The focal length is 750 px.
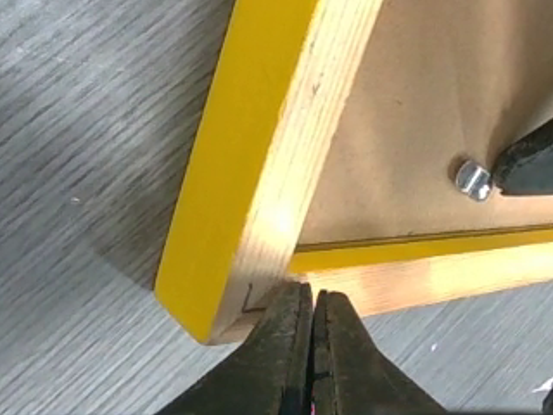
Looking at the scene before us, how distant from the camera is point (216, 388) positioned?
9.1 centimetres

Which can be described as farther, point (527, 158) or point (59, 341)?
point (527, 158)

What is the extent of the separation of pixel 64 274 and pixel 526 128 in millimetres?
130

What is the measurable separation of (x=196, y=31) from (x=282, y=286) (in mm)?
52

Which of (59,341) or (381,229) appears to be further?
(381,229)

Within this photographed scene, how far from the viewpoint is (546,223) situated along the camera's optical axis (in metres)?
0.236

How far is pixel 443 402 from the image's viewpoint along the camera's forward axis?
10.82 inches

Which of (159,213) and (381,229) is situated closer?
(159,213)

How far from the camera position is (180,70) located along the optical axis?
13.2 cm

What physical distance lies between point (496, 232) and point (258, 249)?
10.5cm

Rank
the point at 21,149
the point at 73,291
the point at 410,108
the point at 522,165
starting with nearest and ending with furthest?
the point at 21,149 → the point at 73,291 → the point at 410,108 → the point at 522,165

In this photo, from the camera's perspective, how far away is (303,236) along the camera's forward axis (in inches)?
6.40

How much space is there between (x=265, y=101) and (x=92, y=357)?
0.064 m

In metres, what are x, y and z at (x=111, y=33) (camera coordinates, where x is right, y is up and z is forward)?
(-0.026, 0.028, 0.120)

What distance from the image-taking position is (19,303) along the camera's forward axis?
135 mm

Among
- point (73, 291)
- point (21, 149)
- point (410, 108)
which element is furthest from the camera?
point (410, 108)

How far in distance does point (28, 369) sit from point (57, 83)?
5.7cm

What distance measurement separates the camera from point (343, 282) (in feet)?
0.546

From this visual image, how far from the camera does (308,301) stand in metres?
0.133

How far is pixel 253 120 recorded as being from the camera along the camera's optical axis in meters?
0.130

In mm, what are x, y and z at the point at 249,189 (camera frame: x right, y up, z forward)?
(-4, 3, 132)

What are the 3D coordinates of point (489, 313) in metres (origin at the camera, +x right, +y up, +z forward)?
(0.077, -0.038, 0.265)
